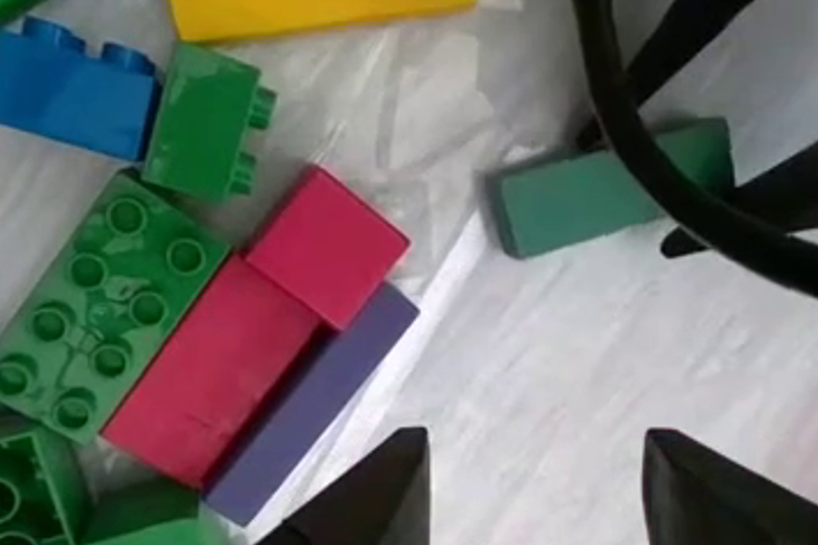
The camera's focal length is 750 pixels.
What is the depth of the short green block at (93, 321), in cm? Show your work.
Actual size: about 6.3 cm
Edge pixels: (27, 415), (175, 208)
Apparent size = sqrt((175 - 27)^2 + (415 - 208)^2) = 254 px
Depth = focal length * actual size / apparent size = 750 * 6.3 / 254 = 18.6 cm
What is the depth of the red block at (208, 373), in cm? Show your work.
Actual size: about 2.8 cm
Edge pixels: (167, 343), (254, 408)
Apparent size = sqrt((254 - 167)^2 + (408 - 343)^2) = 109 px
Depth = focal length * actual size / apparent size = 750 * 2.8 / 109 = 19.3 cm
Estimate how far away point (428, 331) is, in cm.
22.8
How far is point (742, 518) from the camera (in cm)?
7.6
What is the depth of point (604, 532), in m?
0.264
